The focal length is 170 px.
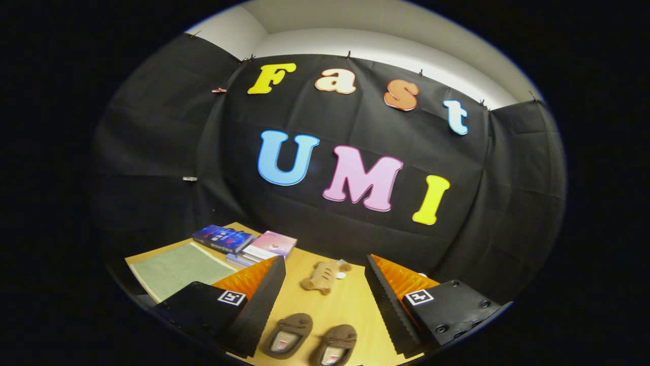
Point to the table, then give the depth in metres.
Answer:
[350, 305], 0.448 metres

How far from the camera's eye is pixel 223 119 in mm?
939

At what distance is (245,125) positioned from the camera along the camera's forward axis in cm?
91.8

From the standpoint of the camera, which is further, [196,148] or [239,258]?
[196,148]

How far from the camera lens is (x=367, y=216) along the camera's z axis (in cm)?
84.1

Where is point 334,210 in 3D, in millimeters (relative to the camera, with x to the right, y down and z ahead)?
(22, 126, 859)

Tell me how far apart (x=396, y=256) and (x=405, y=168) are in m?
0.57

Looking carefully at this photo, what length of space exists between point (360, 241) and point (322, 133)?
69.7 cm

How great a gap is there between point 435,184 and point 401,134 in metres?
0.37

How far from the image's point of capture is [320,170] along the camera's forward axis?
0.86 metres

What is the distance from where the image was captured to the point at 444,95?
0.75 m

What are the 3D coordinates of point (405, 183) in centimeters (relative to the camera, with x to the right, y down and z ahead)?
(39.9, -3.8, 81.6)

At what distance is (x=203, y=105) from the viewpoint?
777 millimetres

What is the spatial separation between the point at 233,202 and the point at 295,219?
0.49 meters

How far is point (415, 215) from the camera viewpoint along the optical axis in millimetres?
819

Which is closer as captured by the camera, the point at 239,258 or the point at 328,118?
the point at 239,258

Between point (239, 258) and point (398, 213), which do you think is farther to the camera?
point (398, 213)

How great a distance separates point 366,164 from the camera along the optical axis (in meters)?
0.83
